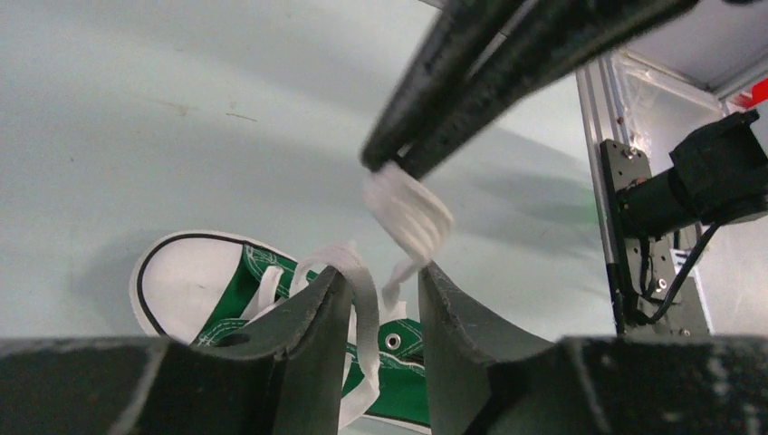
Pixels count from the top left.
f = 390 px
Q1. Robot, how far forward along the approach axis is the metal rail at (599, 183) from your fingertips? Report lengths in inches.
A1. 9.5

Q2. How far the fingers are from the black motor housing at (715, 172)? Report lengths in inches.
A2. 13.8

Q3. Looking at the image, how far left or right of the fingertips is the metal rail at (599, 183)? Report lengths in inches. Use signs: + is right.
A3. 10.1

